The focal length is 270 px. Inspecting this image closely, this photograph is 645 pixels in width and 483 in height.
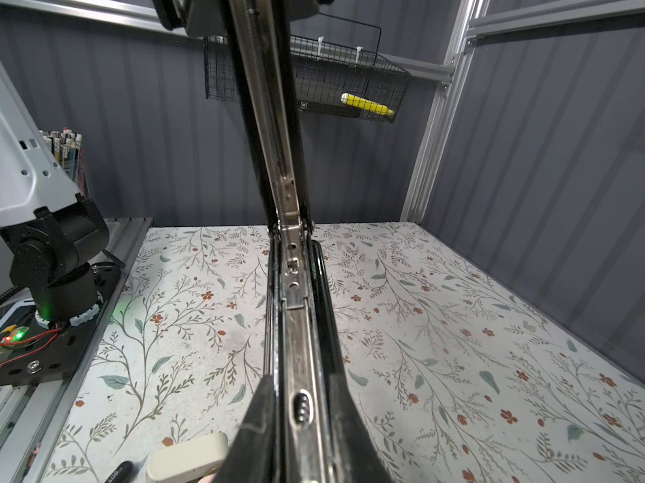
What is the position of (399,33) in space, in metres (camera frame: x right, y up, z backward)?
(0.176, 0.454, -0.637)

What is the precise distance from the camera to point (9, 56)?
429 mm

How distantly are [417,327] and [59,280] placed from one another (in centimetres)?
49.4

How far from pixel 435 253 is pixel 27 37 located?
89.2 centimetres

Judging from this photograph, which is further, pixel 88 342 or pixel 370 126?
pixel 370 126

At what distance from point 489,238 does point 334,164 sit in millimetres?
408

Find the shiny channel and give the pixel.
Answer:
(296, 335)

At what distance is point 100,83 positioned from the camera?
488 millimetres

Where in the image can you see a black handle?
(118, 471)

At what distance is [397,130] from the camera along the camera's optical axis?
74.6 centimetres

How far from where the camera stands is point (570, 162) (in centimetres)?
51.8

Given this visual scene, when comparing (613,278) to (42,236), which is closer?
(42,236)

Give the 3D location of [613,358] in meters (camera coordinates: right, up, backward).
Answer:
(0.468, -0.175, -0.480)

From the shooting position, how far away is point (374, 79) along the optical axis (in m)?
0.646

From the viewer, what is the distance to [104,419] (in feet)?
0.850

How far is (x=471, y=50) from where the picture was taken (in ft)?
2.230

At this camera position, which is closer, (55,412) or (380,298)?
(55,412)

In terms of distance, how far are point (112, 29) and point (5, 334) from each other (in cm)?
49.4

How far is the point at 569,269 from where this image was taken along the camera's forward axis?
529 mm
